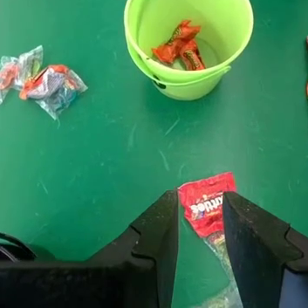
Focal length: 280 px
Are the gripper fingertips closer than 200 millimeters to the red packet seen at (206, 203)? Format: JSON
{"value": false}
